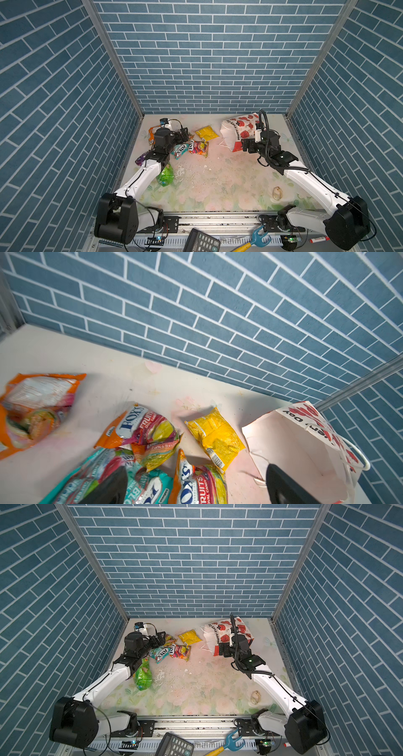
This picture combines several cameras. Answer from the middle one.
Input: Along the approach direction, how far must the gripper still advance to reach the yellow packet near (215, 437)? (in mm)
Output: The yellow packet near (215, 437): 190 mm.
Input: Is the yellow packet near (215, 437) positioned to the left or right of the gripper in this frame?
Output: It's right for the yellow packet near (215, 437).
